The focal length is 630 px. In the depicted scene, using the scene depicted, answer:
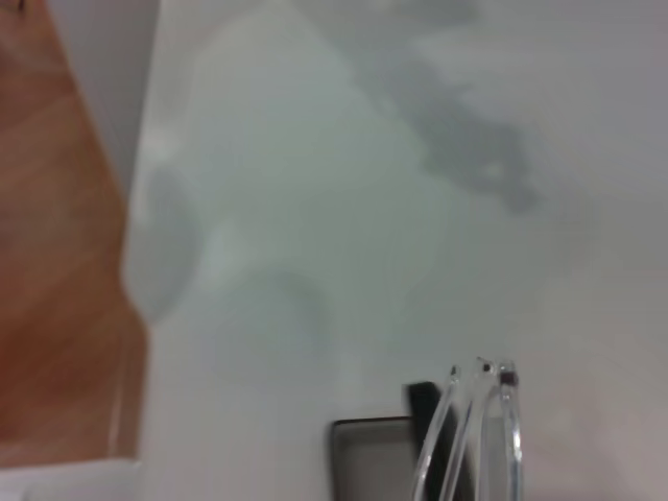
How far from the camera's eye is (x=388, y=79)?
592 millimetres

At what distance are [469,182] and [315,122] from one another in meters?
0.142

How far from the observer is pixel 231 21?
61.3cm

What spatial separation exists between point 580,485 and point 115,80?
471mm

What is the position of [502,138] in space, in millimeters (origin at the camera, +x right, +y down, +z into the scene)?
(144, -101, 565)

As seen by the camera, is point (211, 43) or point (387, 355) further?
point (211, 43)

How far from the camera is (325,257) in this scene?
0.471 meters

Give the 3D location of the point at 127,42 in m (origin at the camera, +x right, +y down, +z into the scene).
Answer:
(-0.189, -0.186, 0.565)

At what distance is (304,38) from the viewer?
0.611m

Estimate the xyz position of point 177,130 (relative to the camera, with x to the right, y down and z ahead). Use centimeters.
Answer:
(-13.4, -9.9, 52.1)

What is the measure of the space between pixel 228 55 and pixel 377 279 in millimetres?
269

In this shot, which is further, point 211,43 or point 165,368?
point 211,43

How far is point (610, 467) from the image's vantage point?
0.417m

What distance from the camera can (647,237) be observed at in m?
0.516

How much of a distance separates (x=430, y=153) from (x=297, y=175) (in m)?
0.119

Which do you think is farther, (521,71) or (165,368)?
(521,71)

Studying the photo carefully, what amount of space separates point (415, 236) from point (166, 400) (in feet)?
0.713

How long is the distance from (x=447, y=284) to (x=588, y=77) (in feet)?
0.952

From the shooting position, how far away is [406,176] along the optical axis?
1.710 feet

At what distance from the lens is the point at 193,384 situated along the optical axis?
411 millimetres

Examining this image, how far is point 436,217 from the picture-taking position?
501mm
